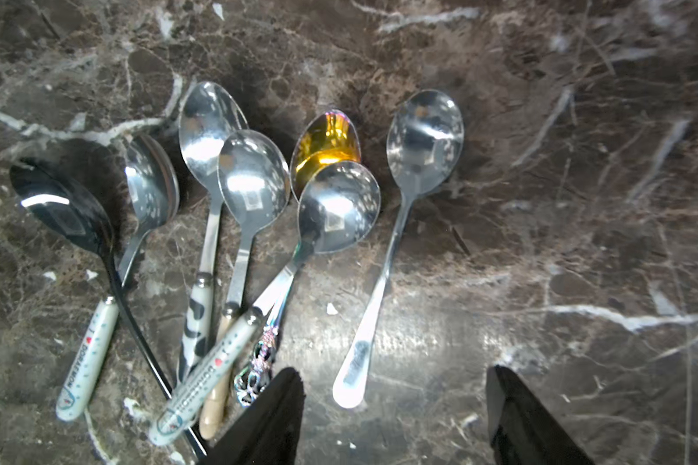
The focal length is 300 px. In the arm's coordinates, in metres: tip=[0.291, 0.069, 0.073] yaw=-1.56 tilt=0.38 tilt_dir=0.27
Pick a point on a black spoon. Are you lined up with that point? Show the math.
Black spoon: at (58, 200)
Where the gripper would land: (406, 297)
Gap right in the image ≈ -0.177 m
Gap up in the image ≈ 0.050 m
Image right, in the arm's axes = (cos(yaw), sin(yaw)) = (cos(-1.56), sin(-1.56)) = (0.011, -1.000)
Image up, in the arm's axes = (-sin(yaw), cos(yaw)) = (1.000, 0.011)
Move = gap right × image right + gap up × image up = -0.177 × (0.011, -1.000) + 0.050 × (1.000, 0.011) = (0.048, 0.178) m
Target = tip + move = (0.291, 0.069) + (0.048, 0.178) = (0.339, 0.247) m
Distance to move = √(0.048² + 0.178²) = 0.184 m
Lined up (within 0.02 m)? 0.184 ≥ 0.02, so no
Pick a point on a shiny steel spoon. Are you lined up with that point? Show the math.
Shiny steel spoon: at (426, 129)
Where the gripper would land: (406, 297)
Gap right in the image ≈ 0.010 m
Gap up in the image ≈ 0.082 m
Image right, in the arm's axes = (cos(yaw), sin(yaw)) = (cos(-1.56), sin(-1.56)) = (0.011, -1.000)
Image up, in the arm's axes = (-sin(yaw), cos(yaw)) = (1.000, 0.011)
Move = gap right × image right + gap up × image up = 0.010 × (0.011, -1.000) + 0.082 × (1.000, 0.011) = (0.082, -0.009) m
Target = tip + move = (0.291, 0.069) + (0.082, -0.009) = (0.373, 0.060) m
Distance to move = √(0.082² + (-0.009)²) = 0.082 m
Lined up (within 0.02 m)? 0.082 ≥ 0.02, so no
